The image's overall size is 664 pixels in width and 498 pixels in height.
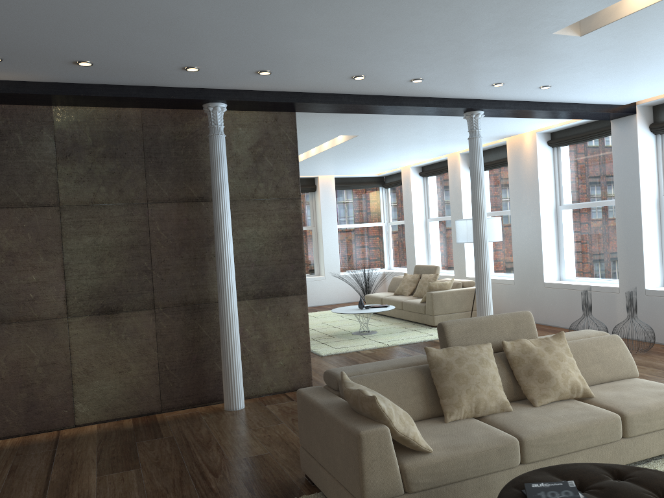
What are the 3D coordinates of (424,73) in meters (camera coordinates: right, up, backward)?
(0.83, 1.58, -5.18)

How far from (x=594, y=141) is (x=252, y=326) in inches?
226

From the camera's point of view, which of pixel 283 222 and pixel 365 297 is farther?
pixel 365 297

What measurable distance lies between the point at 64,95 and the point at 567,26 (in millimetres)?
4066

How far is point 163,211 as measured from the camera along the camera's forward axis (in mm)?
5496

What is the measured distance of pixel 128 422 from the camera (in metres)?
5.26

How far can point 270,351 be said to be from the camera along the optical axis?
232 inches

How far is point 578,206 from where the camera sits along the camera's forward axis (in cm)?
863

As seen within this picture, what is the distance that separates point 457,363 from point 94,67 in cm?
348

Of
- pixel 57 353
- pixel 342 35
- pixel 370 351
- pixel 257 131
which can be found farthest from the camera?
pixel 370 351

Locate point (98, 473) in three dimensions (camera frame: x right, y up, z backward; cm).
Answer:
(-166, -160, -409)

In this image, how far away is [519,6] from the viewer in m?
3.72

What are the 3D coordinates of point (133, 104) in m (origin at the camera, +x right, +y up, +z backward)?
(-1.81, 1.31, -5.24)

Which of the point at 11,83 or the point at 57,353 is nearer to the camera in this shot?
the point at 11,83

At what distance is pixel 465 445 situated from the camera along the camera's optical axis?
125 inches

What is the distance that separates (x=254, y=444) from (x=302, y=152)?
5.83 meters

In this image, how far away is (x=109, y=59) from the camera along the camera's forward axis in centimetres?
429

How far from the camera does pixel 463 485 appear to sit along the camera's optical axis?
313 cm

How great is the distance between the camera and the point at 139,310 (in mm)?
5410

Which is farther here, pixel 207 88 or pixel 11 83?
pixel 207 88

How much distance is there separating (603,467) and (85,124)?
4.85 metres

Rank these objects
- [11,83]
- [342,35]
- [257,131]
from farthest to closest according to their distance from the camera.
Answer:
[257,131] > [11,83] > [342,35]

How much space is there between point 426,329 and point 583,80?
4574 mm
